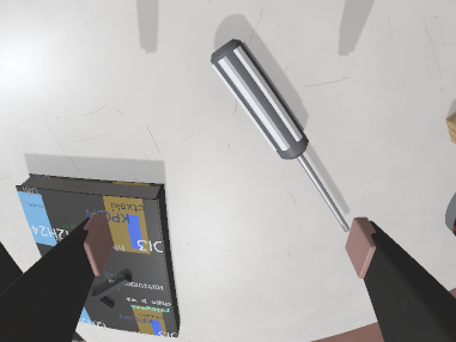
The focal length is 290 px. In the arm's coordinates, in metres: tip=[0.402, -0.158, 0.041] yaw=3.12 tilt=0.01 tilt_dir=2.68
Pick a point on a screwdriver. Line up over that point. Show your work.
Screwdriver: at (266, 109)
Going straight down, the gripper lands at: (229, 155)
Error right in the image ≈ 0.020 m
Error up in the image ≈ 0.037 m
Image right, in the arm's axes = (cos(yaw), sin(yaw)) = (cos(3.12), sin(3.12)) = (-1.000, 0.022)
Image up, in the arm's axes = (-sin(yaw), cos(yaw)) = (-0.022, -1.000)
Move = error right · image right + error up · image up = 0.020 · (-1.000, 0.022) + 0.037 · (-0.022, -1.000) = (-0.021, -0.037) m
New position = tip + move = (0.402, -0.158) + (-0.021, -0.037) = (0.381, -0.195) m
Length of the move = √((-0.021)² + (-0.037)²) = 0.043 m
Lined up already (within 0.02 m)? 0.043 ≥ 0.02, so no
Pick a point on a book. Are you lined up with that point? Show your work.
Book: at (129, 254)
Going straight down, the gripper lands at: (229, 155)
Error right in the image ≈ -0.074 m
Error up in the image ≈ -0.075 m
Image right, in the arm's axes = (cos(yaw), sin(yaw)) = (cos(3.12), sin(3.12)) = (-1.000, 0.022)
Image up, in the arm's axes = (-sin(yaw), cos(yaw)) = (-0.022, -1.000)
Move = error right · image right + error up · image up = -0.074 · (-1.000, 0.022) + (-0.075) · (-0.022, -1.000) = (0.076, 0.073) m
New position = tip + move = (0.402, -0.158) + (0.076, 0.073) = (0.478, -0.085) m
Length of the move = √(0.076² + 0.073²) = 0.105 m
Lined up (within 0.02 m)? 0.105 ≥ 0.02, so no
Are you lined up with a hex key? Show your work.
Hex key: at (108, 288)
Going straight down, the gripper lands at: (229, 155)
Error right in the image ≈ -0.101 m
Error up in the image ≈ -0.113 m
Image right, in the arm's axes = (cos(yaw), sin(yaw)) = (cos(3.12), sin(3.12)) = (-1.000, 0.022)
Image up, in the arm's axes = (-sin(yaw), cos(yaw)) = (-0.022, -1.000)
Move = error right · image right + error up · image up = -0.101 · (-1.000, 0.022) + (-0.113) · (-0.022, -1.000) = (0.103, 0.111) m
New position = tip + move = (0.402, -0.158) + (0.103, 0.111) = (0.505, -0.047) m
Length of the move = √(0.103² + 0.111²) = 0.151 m
Lined up (within 0.02 m)? 0.151 ≥ 0.02, so no
